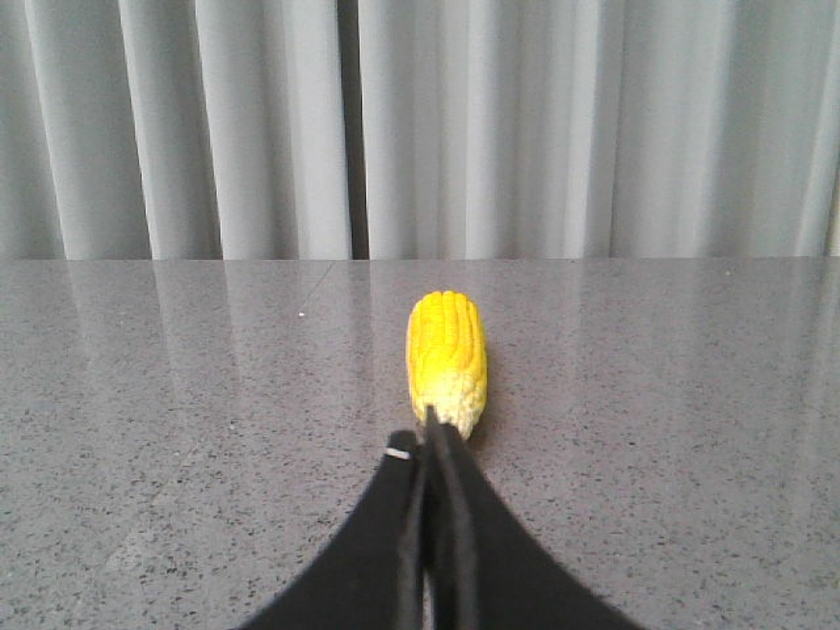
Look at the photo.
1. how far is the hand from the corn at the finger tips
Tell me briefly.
Estimated at 9.4 inches.
